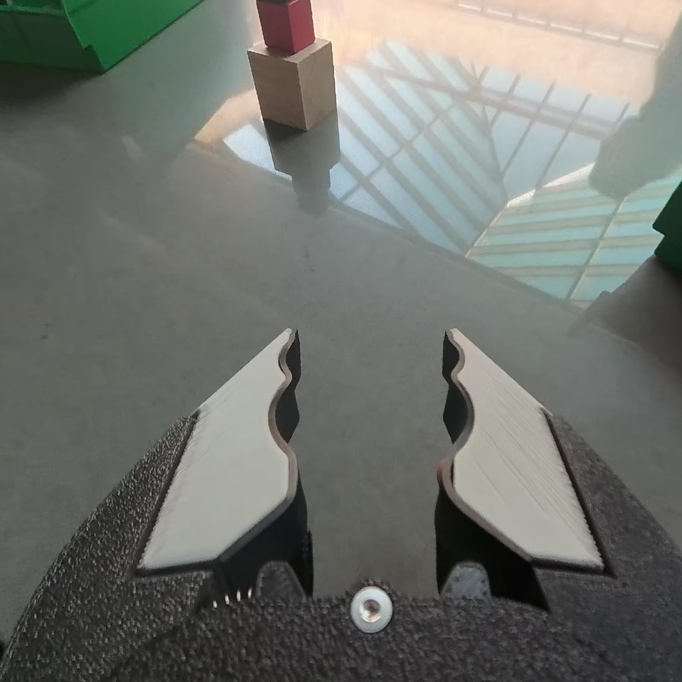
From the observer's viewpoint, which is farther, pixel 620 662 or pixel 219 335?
pixel 219 335

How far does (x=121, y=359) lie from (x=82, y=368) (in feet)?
0.067

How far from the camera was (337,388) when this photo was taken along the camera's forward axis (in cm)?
19.8

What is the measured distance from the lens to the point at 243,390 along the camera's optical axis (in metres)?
0.103

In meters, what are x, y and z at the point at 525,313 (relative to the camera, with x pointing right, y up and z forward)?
(0.112, 0.016, 0.217)

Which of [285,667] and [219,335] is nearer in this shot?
[285,667]

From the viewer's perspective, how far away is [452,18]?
1.627ft

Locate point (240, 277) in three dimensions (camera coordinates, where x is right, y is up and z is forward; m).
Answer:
(-0.063, 0.039, 0.252)

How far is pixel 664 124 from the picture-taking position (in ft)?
1.072

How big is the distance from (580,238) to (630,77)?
0.904ft

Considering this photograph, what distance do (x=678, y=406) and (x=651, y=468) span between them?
41mm

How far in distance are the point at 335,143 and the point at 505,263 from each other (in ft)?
0.625

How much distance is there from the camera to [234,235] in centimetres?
27.8

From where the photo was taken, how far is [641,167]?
11.52 inches

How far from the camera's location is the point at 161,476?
78mm

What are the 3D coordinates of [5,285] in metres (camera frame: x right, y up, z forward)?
(-0.211, 0.034, 0.263)

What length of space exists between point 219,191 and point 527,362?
0.846 feet

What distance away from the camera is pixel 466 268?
0.796 feet

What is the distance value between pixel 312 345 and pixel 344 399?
0.131 feet

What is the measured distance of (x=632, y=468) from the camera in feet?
0.520
